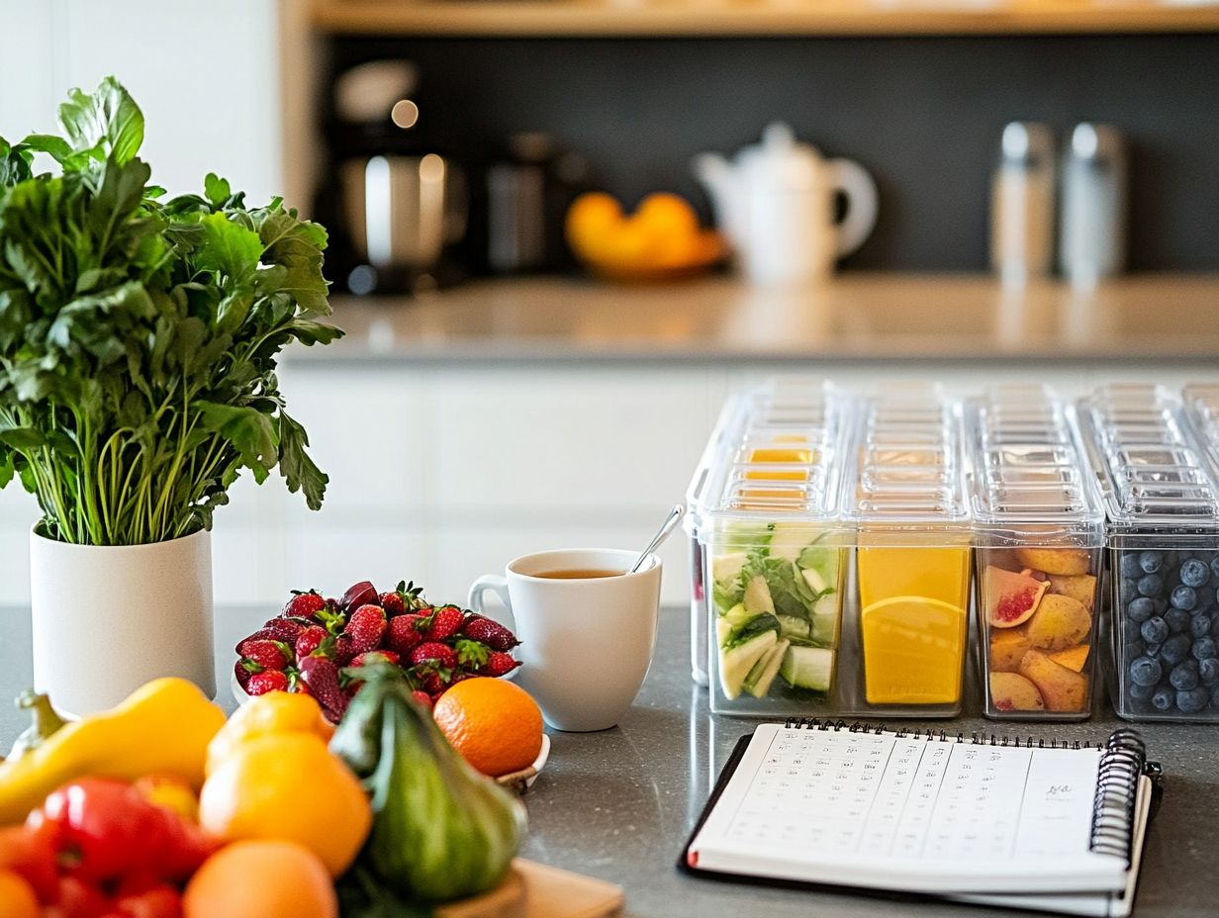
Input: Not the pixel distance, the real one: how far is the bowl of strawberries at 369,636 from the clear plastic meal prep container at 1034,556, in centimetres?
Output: around 37cm
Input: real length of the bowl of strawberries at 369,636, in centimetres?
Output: around 15cm
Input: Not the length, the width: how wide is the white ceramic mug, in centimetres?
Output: around 10cm
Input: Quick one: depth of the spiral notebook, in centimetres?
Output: around 122cm
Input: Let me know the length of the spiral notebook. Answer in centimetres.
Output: around 22cm
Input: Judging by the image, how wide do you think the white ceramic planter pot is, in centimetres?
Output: around 10cm
